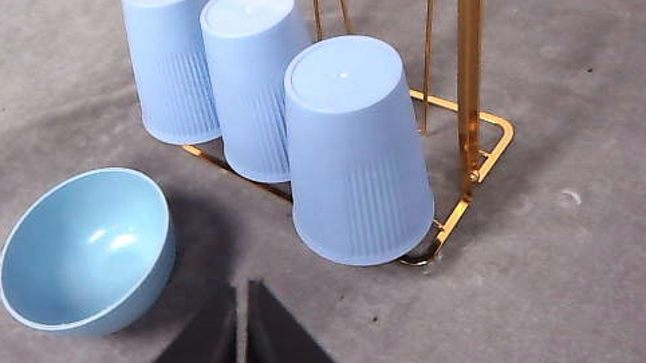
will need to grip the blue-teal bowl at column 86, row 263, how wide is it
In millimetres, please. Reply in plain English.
To fit around the blue-teal bowl at column 86, row 263, the fingers should spread 116 millimetres.
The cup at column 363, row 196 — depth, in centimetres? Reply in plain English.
The estimated depth of the cup at column 363, row 196 from the camera is 29.9 centimetres.
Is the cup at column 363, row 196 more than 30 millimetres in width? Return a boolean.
true
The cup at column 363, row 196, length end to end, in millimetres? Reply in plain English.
The span of the cup at column 363, row 196 along its longest direction is 120 millimetres.
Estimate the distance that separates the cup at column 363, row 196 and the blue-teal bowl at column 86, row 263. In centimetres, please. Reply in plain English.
The distance of the cup at column 363, row 196 from the blue-teal bowl at column 86, row 263 is about 22.7 centimetres.
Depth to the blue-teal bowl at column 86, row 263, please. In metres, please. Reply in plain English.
In camera coordinates, the blue-teal bowl at column 86, row 263 has a depth of 0.436 metres.
